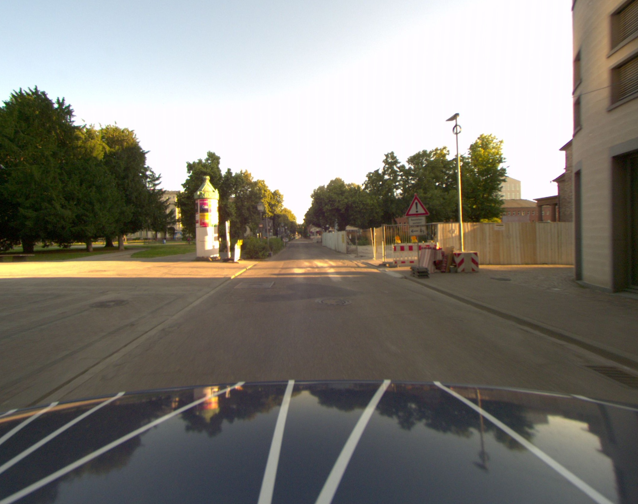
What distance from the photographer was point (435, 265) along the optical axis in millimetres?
12148

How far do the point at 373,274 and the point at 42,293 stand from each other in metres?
11.6

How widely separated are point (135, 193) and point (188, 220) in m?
7.88

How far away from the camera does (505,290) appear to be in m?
8.60

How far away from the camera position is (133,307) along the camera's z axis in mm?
6326

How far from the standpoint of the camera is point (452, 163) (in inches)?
2207

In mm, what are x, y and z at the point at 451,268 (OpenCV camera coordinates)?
(5021, 594, 11563)

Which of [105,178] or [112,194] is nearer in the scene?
[112,194]

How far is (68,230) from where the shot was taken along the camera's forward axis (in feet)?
69.7

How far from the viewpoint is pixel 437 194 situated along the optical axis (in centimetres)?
4569

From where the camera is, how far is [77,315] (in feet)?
18.4

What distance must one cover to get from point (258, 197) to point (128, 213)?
31768mm

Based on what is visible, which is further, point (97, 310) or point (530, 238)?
point (530, 238)

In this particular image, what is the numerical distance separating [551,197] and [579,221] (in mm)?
76695

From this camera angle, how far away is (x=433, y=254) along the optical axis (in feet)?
37.0

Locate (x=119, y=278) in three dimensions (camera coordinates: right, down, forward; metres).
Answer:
(-8.00, 1.04, 10.57)

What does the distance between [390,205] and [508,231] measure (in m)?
33.0

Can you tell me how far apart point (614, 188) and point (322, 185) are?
6430 centimetres

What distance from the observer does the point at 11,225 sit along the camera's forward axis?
75.6 ft

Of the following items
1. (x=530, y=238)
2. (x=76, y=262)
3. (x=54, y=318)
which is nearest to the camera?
(x=54, y=318)

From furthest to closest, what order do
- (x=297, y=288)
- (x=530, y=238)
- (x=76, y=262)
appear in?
(x=76, y=262)
(x=530, y=238)
(x=297, y=288)

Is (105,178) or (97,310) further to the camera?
(105,178)

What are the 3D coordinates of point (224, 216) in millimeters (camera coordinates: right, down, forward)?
(-14067, -5203, 40205)
